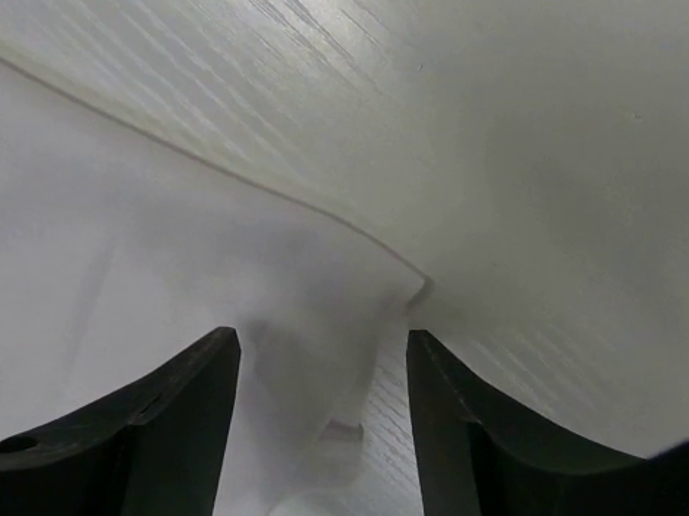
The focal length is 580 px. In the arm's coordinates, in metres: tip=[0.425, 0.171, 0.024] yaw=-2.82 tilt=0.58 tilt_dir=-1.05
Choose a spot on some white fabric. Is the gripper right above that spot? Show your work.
White fabric: pixel (47, 251)
Spot straight below the gripper: (325, 330)
Offset right in the picture ≈ -0.079 m
Offset up in the picture ≈ 0.019 m
Picture right, in the arm's axes = (cos(yaw), sin(yaw)) = (cos(-2.82), sin(-2.82)) = (-0.949, -0.316)
Picture up, in the arm's axes = (-sin(yaw), cos(yaw)) = (0.316, -0.949)
Move = offset right × picture right + offset up × picture up = -0.079 × (-0.949, -0.316) + 0.019 × (0.316, -0.949) = (0.081, 0.007) m
Goal = tip + move = (0.425, 0.171) + (0.081, 0.007) = (0.506, 0.178) m
Distance to move = √(0.081² + 0.007²) = 0.081 m
Lined up (within 0.02 m)? 0.081 ≥ 0.02, so no
